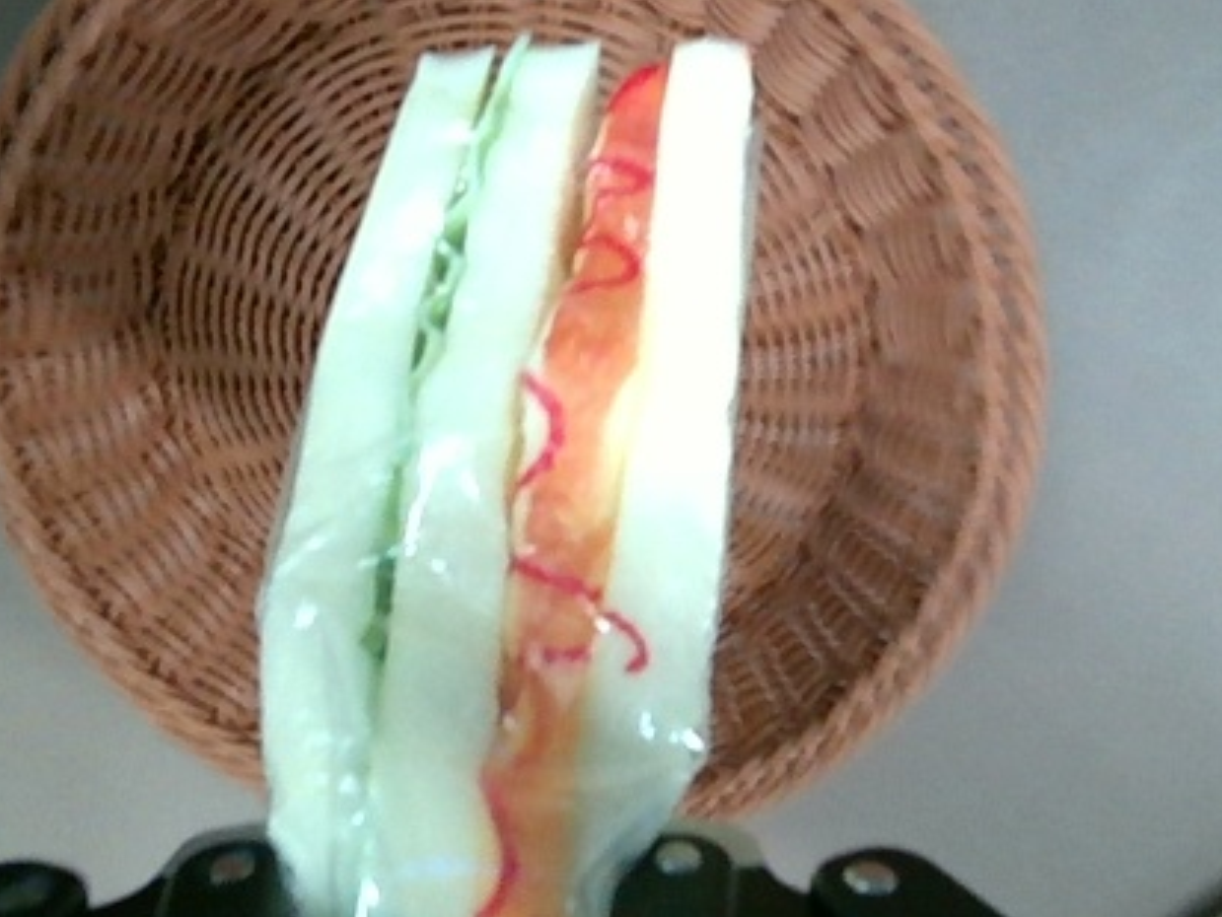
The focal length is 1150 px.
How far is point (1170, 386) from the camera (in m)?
0.352
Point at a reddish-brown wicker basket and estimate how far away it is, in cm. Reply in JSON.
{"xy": [190, 116], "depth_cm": 32.4}
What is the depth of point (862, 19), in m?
0.270
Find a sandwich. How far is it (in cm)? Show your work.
Position in the image: (498, 560)
Edges: (274, 541), (719, 573)
Apparent size = sqrt((719 - 274)^2 + (573 - 541)^2) = 446 px
Actual size: about 5.1 cm
Distance = focal length * actual size / apparent size = 1150 * 5.1 / 446 = 13.2 cm
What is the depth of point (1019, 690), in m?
0.389
